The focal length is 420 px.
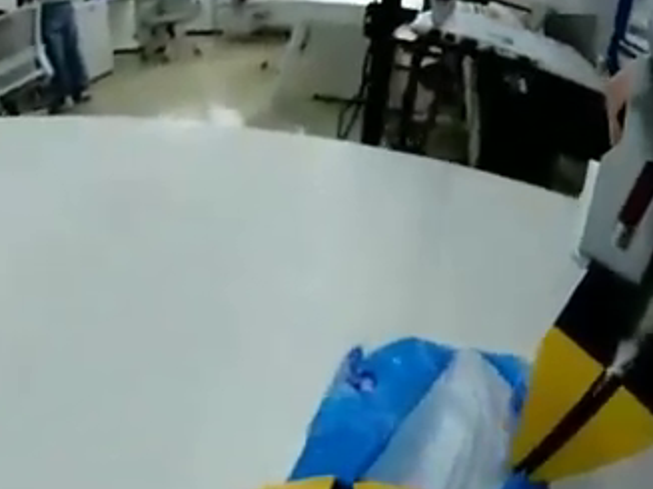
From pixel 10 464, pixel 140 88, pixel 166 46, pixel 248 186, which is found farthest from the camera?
pixel 166 46

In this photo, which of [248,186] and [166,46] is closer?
[248,186]

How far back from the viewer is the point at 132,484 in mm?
156

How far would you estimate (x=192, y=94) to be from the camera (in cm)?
266.9

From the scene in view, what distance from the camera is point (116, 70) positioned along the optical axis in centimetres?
331.9

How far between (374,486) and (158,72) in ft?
12.179

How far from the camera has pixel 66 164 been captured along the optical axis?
1.270ft

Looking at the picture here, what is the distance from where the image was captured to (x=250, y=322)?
23.6 cm

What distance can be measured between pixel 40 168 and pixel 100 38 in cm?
340.4

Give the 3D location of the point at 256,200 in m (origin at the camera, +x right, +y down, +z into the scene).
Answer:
(-0.055, -0.035, 0.332)

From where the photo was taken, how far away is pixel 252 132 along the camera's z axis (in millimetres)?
433

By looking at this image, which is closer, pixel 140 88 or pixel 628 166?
pixel 628 166

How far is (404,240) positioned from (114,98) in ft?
10.128

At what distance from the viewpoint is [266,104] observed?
8.204 feet

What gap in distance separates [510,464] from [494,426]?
0.015 m

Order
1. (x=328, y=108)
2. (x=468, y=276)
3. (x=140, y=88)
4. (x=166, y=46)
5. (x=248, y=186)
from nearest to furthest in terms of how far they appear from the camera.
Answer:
(x=468, y=276) < (x=248, y=186) < (x=328, y=108) < (x=140, y=88) < (x=166, y=46)

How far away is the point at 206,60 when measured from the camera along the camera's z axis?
337.6cm

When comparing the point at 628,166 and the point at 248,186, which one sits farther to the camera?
the point at 248,186

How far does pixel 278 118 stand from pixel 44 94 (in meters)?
1.732

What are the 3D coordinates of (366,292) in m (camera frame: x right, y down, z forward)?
(0.025, 0.030, 0.259)

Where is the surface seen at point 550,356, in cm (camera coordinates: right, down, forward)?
(6.3, 3.1, 10.5)

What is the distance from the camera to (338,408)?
145 millimetres

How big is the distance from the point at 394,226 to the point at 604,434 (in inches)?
9.19
